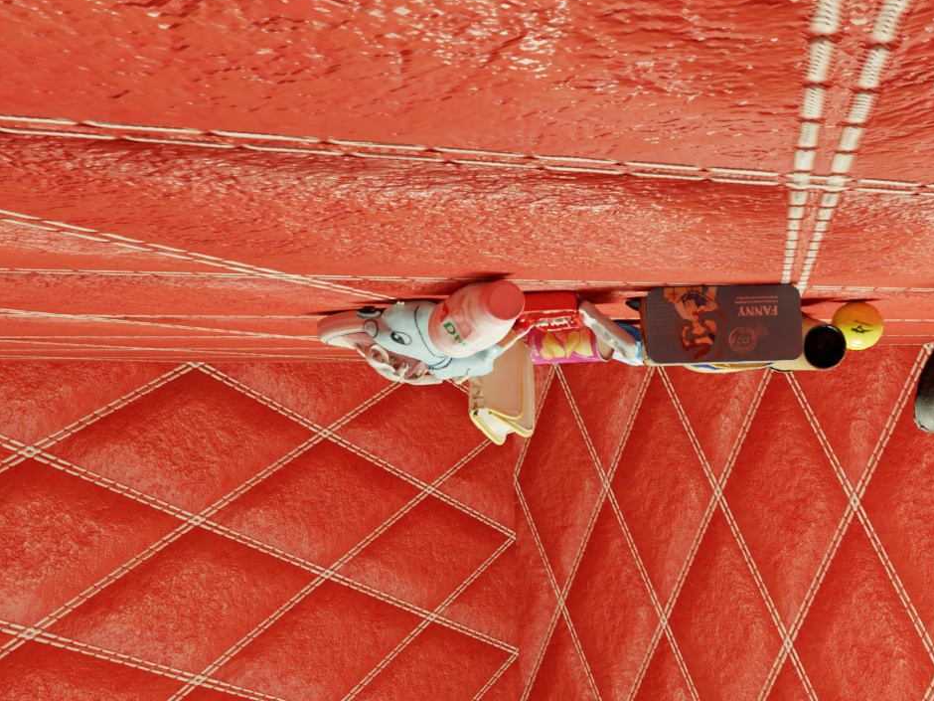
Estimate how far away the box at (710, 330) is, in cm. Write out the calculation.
Edge pixels: (641, 327), (799, 322)
Actual size parallel to the image plane ≈ 17.4 cm
Apparent size = √((799 − 641)² + (327 − 322)²) = 158 px
Focal length ≈ 910 px
Distance from the camera = focal length × actual size / apparent size = 910 × 17.4 / 158 = 100.2 cm
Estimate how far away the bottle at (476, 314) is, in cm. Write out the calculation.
Edge pixels: (430, 339), (524, 294)
Actual size parallel to the image plane ≈ 10.7 cm
Apparent size = √((524 − 430)² + (339 − 294)²) = 104 px
Distance from the camera = focal length × actual size / apparent size = 910 × 10.7 / 104 = 93.6 cm
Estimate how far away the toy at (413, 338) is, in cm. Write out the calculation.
Edge pixels: (376, 310), (488, 374)
Actual size parallel to the image plane ≈ 15.5 cm
Apparent size = √((488 − 376)² + (374 − 310)²) = 129 px
Distance from the camera = focal length × actual size / apparent size = 910 × 15.5 / 129 = 109.3 cm
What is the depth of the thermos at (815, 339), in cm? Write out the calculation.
Edge pixels: (769, 364), (839, 363)
Actual size parallel to the image plane ≈ 9.4 cm
Apparent size = √((839 − 769)² + (364 − 363)²) = 70 px
Distance from the camera = focal length × actual size / apparent size = 910 × 9.4 / 70 = 122.2 cm
